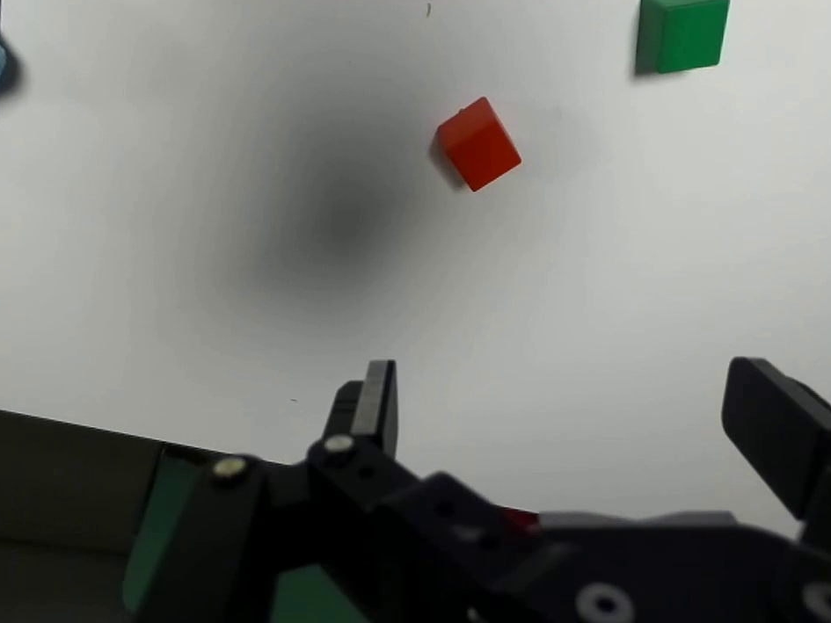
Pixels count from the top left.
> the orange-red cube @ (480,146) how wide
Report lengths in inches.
2.0 inches
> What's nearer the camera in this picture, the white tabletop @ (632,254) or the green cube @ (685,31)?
the green cube
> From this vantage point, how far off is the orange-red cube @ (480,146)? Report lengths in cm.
50.0 centimeters
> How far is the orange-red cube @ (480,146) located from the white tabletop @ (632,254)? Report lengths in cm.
24.2 centimeters
